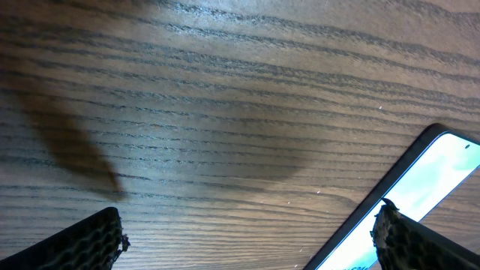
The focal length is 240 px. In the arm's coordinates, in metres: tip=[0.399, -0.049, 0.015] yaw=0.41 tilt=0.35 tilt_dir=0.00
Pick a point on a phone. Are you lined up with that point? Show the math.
Phone: at (439, 161)
Where the gripper would land: (222, 179)
Error right in the image ≈ 0.140 m
Error up in the image ≈ -0.018 m (measured parallel to the ground, though from here the point appears above the landing spot)
Image right, in the arm's axes = (cos(yaw), sin(yaw)) = (cos(0.41), sin(0.41)) = (0.917, 0.399)
Image up, in the arm's axes = (-sin(yaw), cos(yaw)) = (-0.399, 0.917)
Move = error right × image right + error up × image up = 0.140 × (0.917, 0.399) + (-0.018) × (-0.399, 0.917) = (0.136, 0.039) m
New position = tip + move = (0.399, -0.049) + (0.136, 0.039) = (0.535, -0.010) m
Distance to move = √(0.136² + 0.039²) = 0.141 m
Lined up (within 0.02 m)? 0.141 ≥ 0.02, so no
